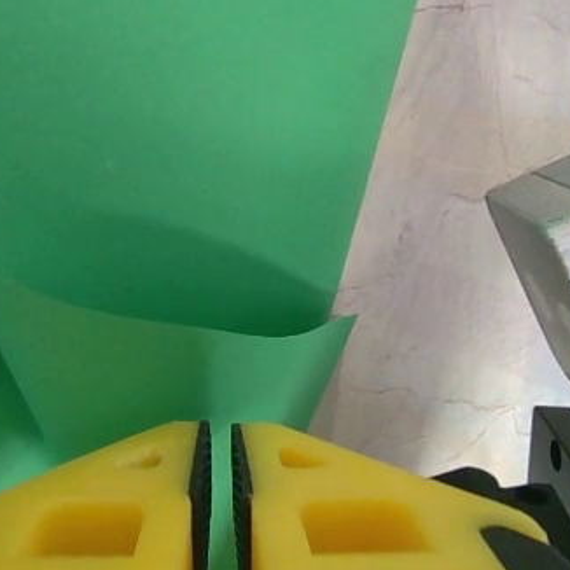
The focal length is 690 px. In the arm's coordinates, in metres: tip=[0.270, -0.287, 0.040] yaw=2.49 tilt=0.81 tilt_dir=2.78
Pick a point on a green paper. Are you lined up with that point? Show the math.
Green paper: pixel (152, 2)
Going straight down, the gripper lands at: (124, 400)
Error right in the image ≈ 0.007 m
Error up in the image ≈ 0.060 m
Image right, in the arm's axes = (cos(yaw), sin(yaw)) = (cos(2.49), sin(2.49)) = (-0.795, 0.606)
Image up, in the arm's axes = (-sin(yaw), cos(yaw)) = (-0.606, -0.795)
Move = error right * image right + error up * image up = 0.007 * (-0.795, 0.606) + 0.060 * (-0.606, -0.795) = (-0.042, -0.043) m
New position = tip + move = (0.270, -0.287) + (-0.042, -0.043) = (0.228, -0.330) m
Distance to move = sqrt((-0.042)^2 + (-0.043)^2) = 0.060 m
Lined up (within 0.02 m)? 0.060 >= 0.02, so no
